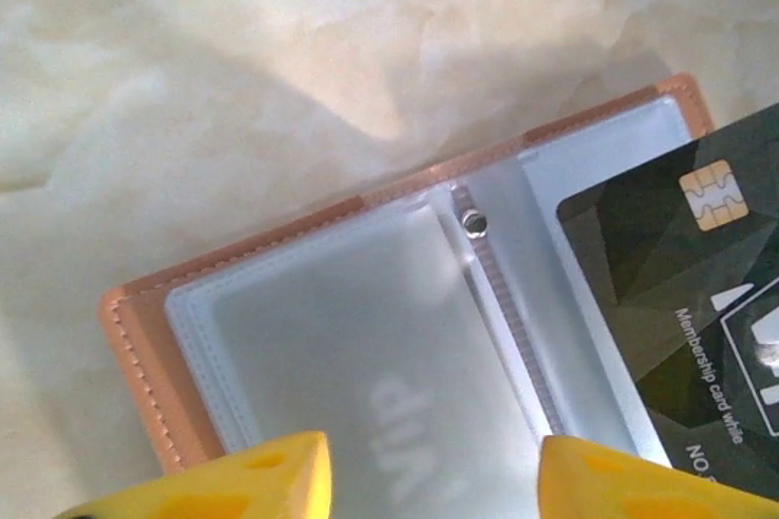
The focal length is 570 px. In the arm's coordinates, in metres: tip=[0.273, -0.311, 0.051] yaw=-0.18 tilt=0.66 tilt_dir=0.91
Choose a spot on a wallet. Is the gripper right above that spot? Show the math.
Wallet: pixel (340, 323)
Spot straight below the gripper: (389, 431)
Error right in the picture ≈ -0.011 m
Error up in the picture ≈ 0.023 m
Picture right, in the arm's axes = (cos(yaw), sin(yaw)) = (cos(-0.18), sin(-0.18)) = (0.984, -0.179)
Picture up, in the arm's axes = (-sin(yaw), cos(yaw)) = (0.179, 0.984)
Move = error right · picture right + error up · picture up = -0.011 · (0.984, -0.179) + 0.023 · (0.179, 0.984) = (-0.007, 0.025) m
New position = tip + move = (0.273, -0.311) + (-0.007, 0.025) = (0.266, -0.286) m
Distance to move = √((-0.007)² + 0.025²) = 0.026 m
Lined up (within 0.02 m)? 0.026 ≥ 0.02, so no
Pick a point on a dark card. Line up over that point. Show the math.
Dark card: pixel (700, 295)
Spot straight below the gripper: (389, 431)
Error right in the picture ≈ 0.050 m
Error up in the picture ≈ 0.028 m
Picture right, in the arm's axes = (cos(yaw), sin(yaw)) = (cos(-0.18), sin(-0.18)) = (0.984, -0.179)
Picture up, in the arm's axes = (-sin(yaw), cos(yaw)) = (0.179, 0.984)
Move = error right · picture right + error up · picture up = 0.050 · (0.984, -0.179) + 0.028 · (0.179, 0.984) = (0.054, 0.019) m
New position = tip + move = (0.273, -0.311) + (0.054, 0.019) = (0.327, -0.292) m
Distance to move = √(0.054² + 0.019²) = 0.057 m
Lined up to begin with (within 0.02 m)? 0.057 ≥ 0.02, so no
